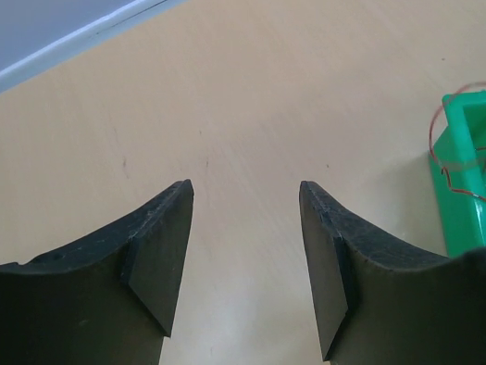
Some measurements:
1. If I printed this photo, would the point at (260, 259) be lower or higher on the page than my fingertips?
Lower
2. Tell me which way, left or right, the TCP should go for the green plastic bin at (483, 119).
Right
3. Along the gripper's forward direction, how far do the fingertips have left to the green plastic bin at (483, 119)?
8.6 centimeters
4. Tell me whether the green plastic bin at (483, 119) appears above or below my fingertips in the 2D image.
Above
